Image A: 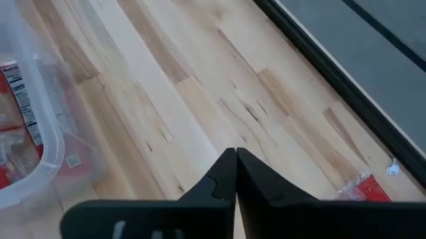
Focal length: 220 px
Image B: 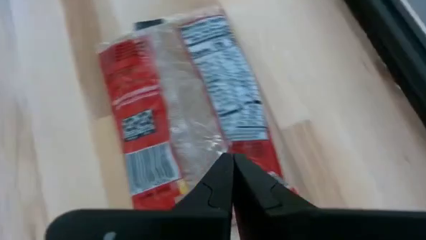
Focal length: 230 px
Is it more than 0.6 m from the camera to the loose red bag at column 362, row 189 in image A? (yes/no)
No.
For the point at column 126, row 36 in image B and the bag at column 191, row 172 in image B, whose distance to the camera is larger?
The point at column 126, row 36 in image B.
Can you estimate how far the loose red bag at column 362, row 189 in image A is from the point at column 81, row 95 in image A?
Close to 0.456 m.
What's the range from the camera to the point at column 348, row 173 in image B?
The depth is 0.160 m.
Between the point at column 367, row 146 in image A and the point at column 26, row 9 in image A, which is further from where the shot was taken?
Probably the point at column 26, row 9 in image A.
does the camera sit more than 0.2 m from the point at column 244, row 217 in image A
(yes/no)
No.
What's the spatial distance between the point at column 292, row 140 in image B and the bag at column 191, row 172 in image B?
~0.076 m
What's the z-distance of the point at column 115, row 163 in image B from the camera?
Estimated at 0.168 m.
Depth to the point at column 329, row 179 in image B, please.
Depth: 0.159 m.
